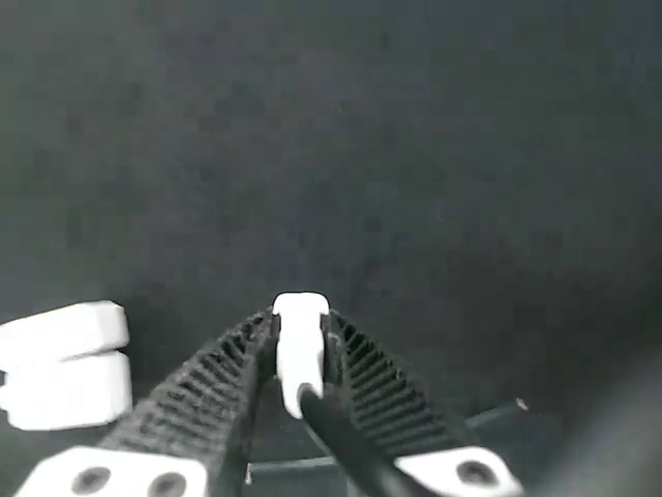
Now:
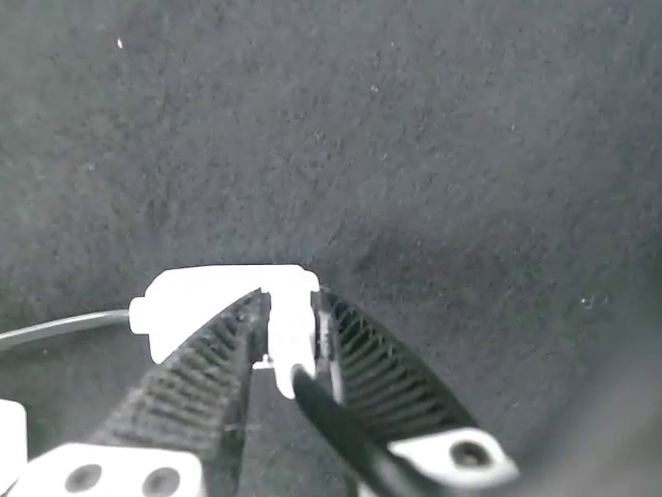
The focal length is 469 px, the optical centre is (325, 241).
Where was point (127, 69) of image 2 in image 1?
[187, 115]
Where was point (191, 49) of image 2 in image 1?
[223, 94]
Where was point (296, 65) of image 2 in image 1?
[287, 88]
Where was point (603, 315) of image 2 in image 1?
[545, 204]
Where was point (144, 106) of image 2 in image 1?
[199, 134]
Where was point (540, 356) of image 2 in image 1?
[508, 247]
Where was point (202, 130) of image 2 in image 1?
[236, 141]
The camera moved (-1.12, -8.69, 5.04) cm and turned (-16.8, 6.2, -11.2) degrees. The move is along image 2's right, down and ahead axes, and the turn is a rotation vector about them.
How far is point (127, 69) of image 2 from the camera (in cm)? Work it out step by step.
In image 1: (187, 115)
Lens distortion: small
Corrected for the turn = (187, 115) rotated by (16.8, -6.2, 11.2) degrees = (152, -95)
Disparity in y = -95 - 69 = -164 px
Pixels from centre = -95 - 241 = -336 px
Depth = (focal length · move down - pixels from centre · move ahead) / disparity = (469 · (-8.69) - (-336) · 5.04) / (-164) = (-4075.61 - (-1693.44)) / (-164) = -2382.17 / (-164) = 14.5 cm
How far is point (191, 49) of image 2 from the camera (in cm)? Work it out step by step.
In image 1: (223, 94)
Lens distortion: small
Corrected for the turn = (223, 94) rotated by (16.8, -6.2, 11.2) degrees = (199, -112)
Disparity in y = -112 - 49 = -161 px
Pixels from centre = -112 - 241 = -353 px
Depth = (focal length · move down - pixels from centre · move ahead) / disparity = (469 · (-8.69) - (-353) · 5.04) / (-161) = (-4075.61 - (-1779.12)) / (-161) = -2296.49 / (-161) = 14.3 cm
